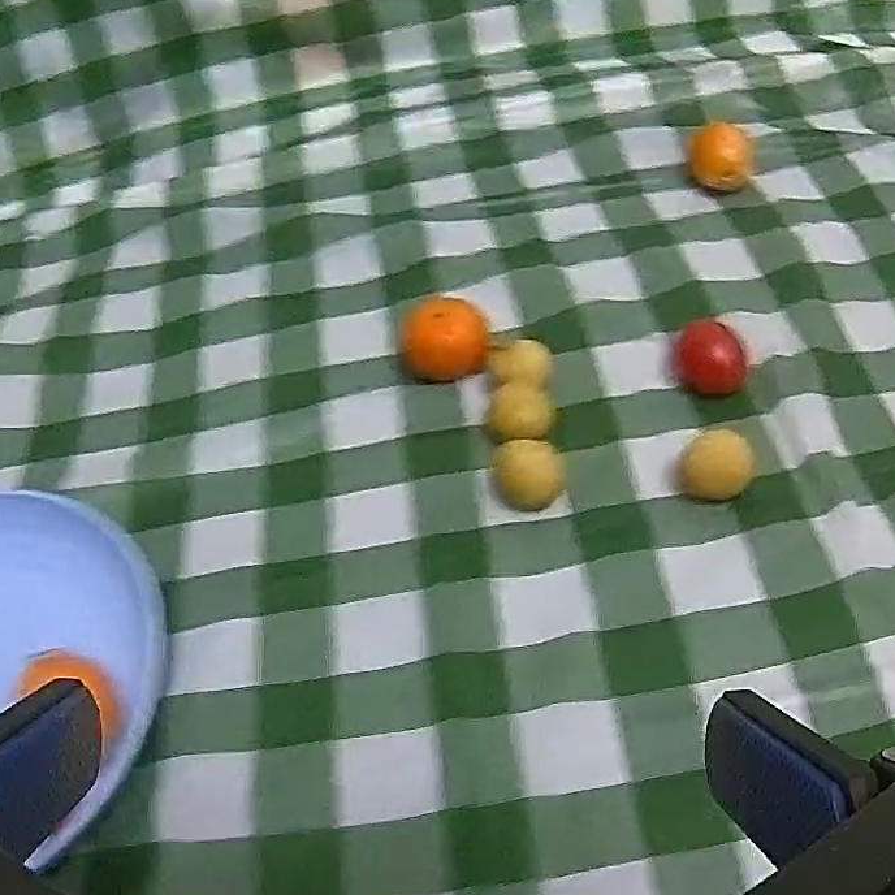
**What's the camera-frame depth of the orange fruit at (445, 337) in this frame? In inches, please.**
16.6 in

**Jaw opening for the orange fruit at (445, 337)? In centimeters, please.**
3.9 cm

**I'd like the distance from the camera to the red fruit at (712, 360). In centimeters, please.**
38.8 cm

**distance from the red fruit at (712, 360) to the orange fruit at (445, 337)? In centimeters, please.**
11.5 cm

